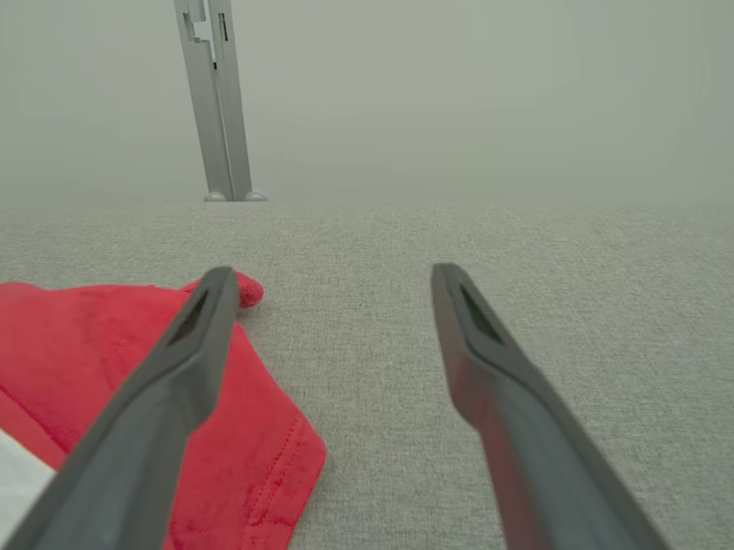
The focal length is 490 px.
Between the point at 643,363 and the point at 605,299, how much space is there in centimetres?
5.5

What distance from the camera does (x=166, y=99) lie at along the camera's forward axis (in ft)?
2.25

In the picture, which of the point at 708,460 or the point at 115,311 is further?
the point at 708,460

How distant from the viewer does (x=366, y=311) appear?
303 millimetres

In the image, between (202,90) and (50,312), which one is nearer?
(50,312)

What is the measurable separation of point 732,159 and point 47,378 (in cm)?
87.1

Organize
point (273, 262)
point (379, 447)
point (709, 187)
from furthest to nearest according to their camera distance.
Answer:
point (709, 187), point (273, 262), point (379, 447)

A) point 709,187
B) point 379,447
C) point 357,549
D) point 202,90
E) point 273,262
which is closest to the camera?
point 357,549

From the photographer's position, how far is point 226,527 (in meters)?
0.17

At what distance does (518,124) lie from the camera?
2.311 feet

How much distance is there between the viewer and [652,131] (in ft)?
2.33

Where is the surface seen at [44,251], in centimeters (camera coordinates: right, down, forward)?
(-25.1, -1.7, 35.6)

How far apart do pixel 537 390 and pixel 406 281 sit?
25.3 centimetres

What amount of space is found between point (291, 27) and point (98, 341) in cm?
57.1

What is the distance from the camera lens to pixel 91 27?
24.71 inches

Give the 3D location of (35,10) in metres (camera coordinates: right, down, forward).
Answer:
(-0.465, -0.372, 0.613)

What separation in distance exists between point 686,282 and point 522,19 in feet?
1.44

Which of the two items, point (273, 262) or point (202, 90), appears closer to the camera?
point (273, 262)

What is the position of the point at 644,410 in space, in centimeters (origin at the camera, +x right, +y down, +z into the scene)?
(13.1, 6.4, 25.1)

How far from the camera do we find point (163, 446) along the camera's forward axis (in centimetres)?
7.1

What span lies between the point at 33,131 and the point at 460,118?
66.0cm

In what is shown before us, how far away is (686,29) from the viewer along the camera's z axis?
63.4cm

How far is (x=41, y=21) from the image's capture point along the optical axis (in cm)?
62.1
